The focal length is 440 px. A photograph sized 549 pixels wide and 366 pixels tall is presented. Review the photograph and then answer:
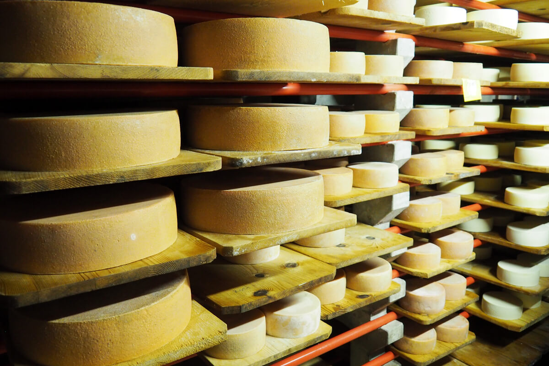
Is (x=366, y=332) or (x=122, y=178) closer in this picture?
(x=122, y=178)

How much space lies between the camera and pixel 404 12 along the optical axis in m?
2.25

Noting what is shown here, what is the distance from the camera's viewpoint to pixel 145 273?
52.3 inches

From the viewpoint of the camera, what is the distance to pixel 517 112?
3.01 meters

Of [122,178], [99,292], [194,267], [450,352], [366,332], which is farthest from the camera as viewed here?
[450,352]

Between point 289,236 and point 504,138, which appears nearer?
point 289,236

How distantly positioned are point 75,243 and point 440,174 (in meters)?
2.19

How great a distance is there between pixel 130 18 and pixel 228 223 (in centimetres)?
75

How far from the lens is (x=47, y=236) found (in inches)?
48.8

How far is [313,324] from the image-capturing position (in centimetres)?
193

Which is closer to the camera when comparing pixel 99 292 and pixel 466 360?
pixel 99 292

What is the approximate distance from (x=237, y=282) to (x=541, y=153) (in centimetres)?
231

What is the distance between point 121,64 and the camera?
125 cm

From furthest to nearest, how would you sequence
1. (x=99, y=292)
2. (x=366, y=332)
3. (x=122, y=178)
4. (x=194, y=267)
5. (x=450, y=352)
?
(x=450, y=352)
(x=366, y=332)
(x=194, y=267)
(x=99, y=292)
(x=122, y=178)

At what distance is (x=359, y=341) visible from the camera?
9.39 ft

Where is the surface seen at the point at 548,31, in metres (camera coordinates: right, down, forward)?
(1.78, -0.98, 2.87)

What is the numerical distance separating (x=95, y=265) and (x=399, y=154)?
1.87m

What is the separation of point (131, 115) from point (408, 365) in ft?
8.52

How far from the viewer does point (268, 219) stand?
5.26 feet

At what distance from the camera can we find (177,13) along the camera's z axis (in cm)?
167

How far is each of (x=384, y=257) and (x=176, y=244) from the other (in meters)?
1.56

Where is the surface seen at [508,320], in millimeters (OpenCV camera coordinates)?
(1639, 961, 3078)

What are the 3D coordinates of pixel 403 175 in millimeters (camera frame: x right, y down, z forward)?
(794, -46, 2705)
